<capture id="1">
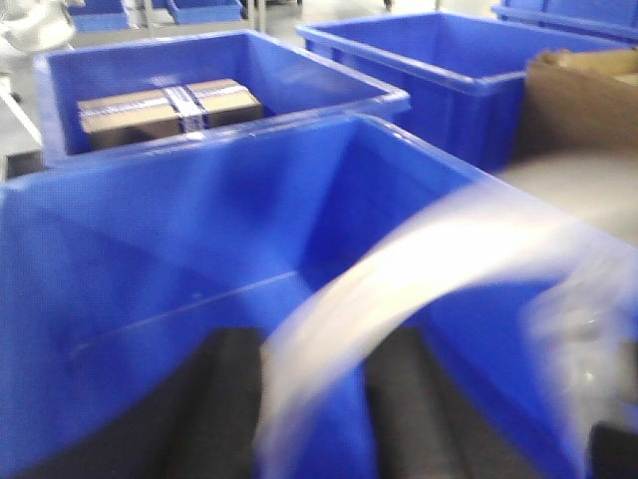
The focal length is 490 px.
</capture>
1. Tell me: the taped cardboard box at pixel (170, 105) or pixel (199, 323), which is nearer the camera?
pixel (199, 323)
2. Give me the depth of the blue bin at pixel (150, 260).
449mm
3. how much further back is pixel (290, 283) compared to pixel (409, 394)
429mm
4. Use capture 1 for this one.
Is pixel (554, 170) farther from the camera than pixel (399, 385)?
yep
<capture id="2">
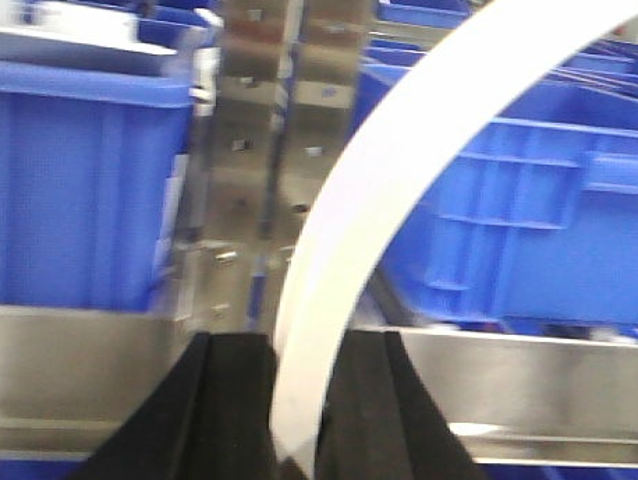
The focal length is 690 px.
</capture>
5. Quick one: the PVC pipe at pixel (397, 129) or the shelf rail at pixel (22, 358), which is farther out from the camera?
the shelf rail
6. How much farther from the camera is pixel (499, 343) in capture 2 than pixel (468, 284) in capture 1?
99mm
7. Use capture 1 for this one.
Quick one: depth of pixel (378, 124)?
460mm
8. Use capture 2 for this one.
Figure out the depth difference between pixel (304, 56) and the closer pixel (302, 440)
400mm
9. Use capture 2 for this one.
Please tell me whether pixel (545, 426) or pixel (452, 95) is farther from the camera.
pixel (545, 426)
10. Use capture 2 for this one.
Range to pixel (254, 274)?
549mm
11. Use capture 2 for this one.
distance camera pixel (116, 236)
424mm
